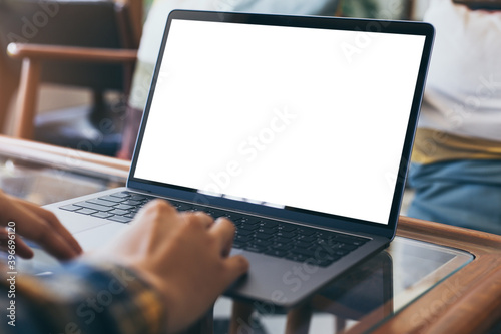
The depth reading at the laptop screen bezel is 72.9 cm.
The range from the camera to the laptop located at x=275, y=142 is 76.0 cm.
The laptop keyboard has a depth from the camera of 70.0 cm.
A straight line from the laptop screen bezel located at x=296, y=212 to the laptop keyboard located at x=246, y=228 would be 5.2 cm long.
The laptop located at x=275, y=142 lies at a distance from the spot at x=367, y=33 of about 12.4 cm.
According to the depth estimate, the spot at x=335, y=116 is 73.6 cm from the camera.
